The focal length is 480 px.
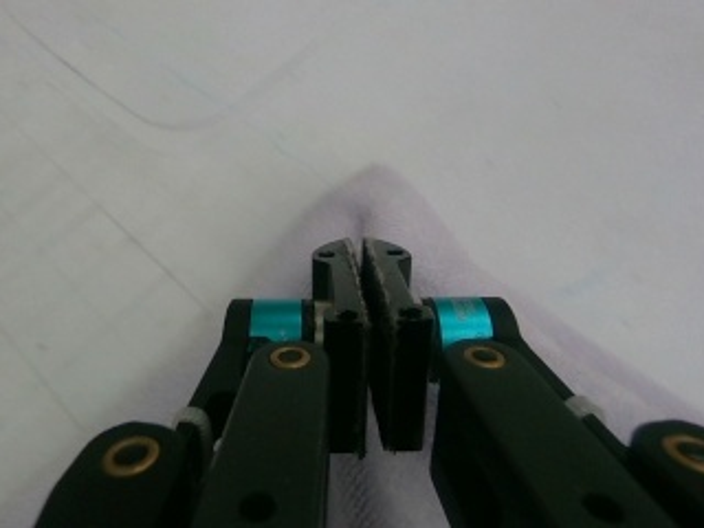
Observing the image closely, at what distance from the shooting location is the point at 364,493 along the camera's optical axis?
0.361 ft

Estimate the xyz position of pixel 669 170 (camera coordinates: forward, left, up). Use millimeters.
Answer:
(171, -107, 32)

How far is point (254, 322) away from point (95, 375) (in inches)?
3.03

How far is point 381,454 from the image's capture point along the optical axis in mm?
108

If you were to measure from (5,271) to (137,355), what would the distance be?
0.185 ft

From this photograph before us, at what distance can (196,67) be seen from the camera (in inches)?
7.41

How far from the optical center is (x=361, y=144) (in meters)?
0.173

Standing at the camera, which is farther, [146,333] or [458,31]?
[458,31]

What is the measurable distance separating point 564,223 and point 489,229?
0.024m

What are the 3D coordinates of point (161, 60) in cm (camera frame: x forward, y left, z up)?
(19.0, 7.8, 8.4)

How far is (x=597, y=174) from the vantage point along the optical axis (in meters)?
0.170

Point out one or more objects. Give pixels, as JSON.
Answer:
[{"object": "towel", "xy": [513, 298]}]

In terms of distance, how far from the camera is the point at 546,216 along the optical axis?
0.162m

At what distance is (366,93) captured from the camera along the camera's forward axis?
18.4 centimetres

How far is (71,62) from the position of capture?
0.188m

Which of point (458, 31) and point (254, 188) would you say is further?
point (458, 31)

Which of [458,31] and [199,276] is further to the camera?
[458,31]

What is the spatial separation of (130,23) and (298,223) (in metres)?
0.128
